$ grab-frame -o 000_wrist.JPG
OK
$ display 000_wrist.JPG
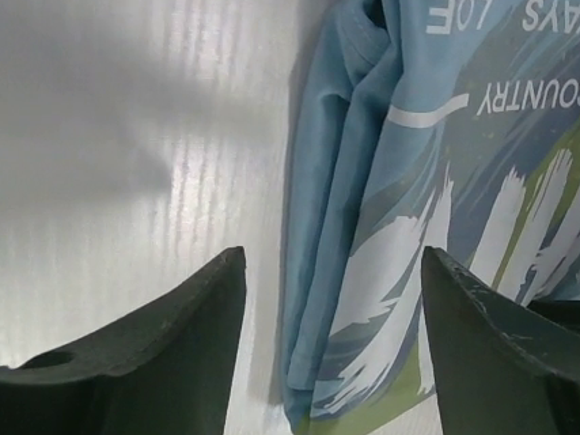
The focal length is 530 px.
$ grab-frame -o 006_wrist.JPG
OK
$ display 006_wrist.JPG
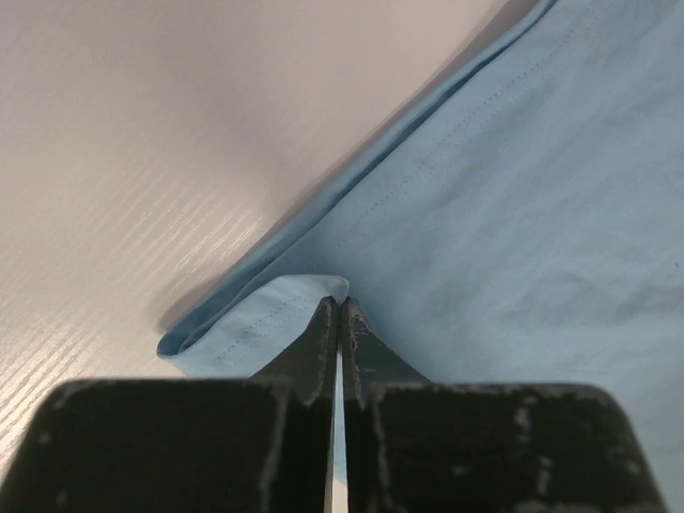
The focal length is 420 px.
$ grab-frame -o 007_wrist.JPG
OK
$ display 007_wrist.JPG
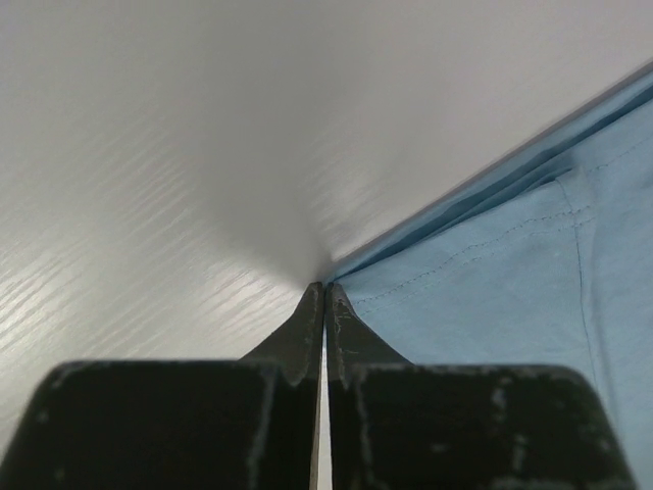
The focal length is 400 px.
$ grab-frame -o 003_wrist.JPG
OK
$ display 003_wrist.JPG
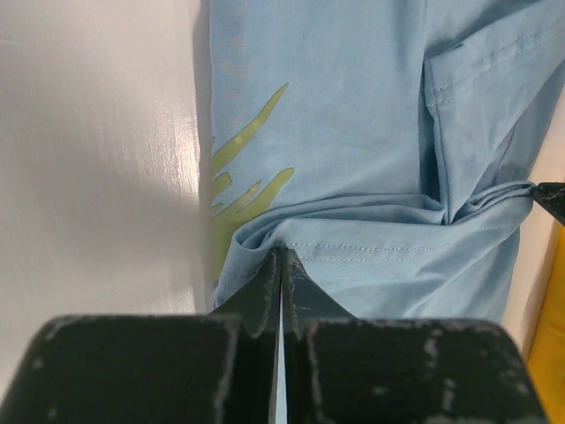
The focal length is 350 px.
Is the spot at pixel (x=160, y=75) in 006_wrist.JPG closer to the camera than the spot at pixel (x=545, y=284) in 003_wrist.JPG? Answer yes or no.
Yes.

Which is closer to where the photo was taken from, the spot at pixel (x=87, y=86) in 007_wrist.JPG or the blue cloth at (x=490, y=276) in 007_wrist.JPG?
The spot at pixel (x=87, y=86) in 007_wrist.JPG.

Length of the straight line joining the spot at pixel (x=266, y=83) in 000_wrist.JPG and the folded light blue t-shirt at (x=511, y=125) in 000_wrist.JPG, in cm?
10.4 cm.

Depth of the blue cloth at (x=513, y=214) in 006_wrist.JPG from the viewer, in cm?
19.3 cm.

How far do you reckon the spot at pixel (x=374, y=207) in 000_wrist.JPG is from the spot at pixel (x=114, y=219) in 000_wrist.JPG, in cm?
7.6 cm.

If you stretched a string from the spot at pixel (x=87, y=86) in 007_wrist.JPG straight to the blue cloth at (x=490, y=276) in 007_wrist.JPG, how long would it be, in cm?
15.0 cm.

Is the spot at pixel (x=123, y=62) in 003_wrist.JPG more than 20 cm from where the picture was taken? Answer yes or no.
No.

